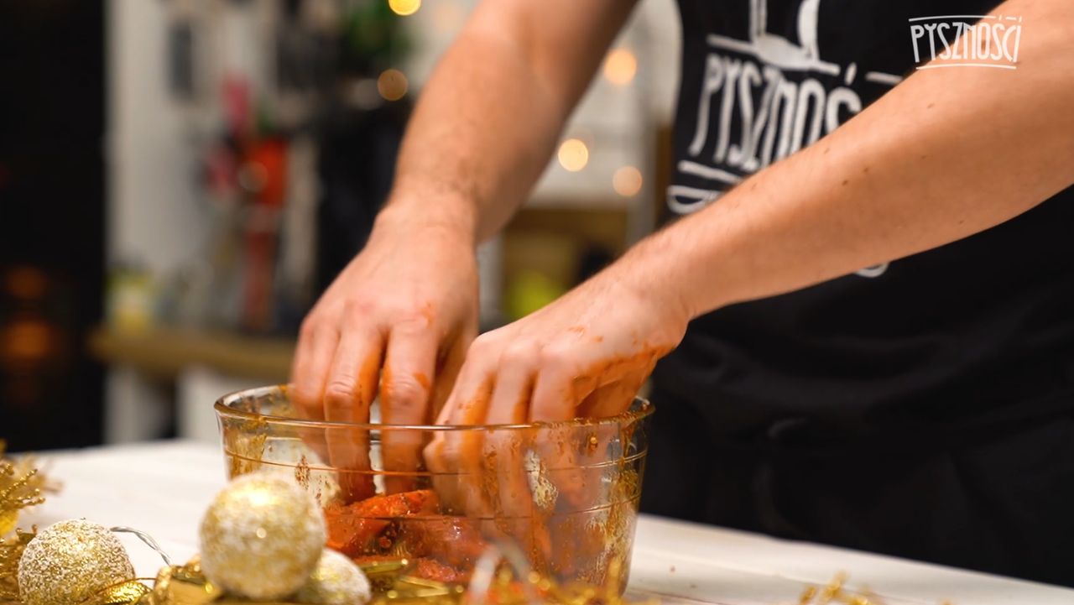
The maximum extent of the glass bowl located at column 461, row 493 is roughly 20cm.
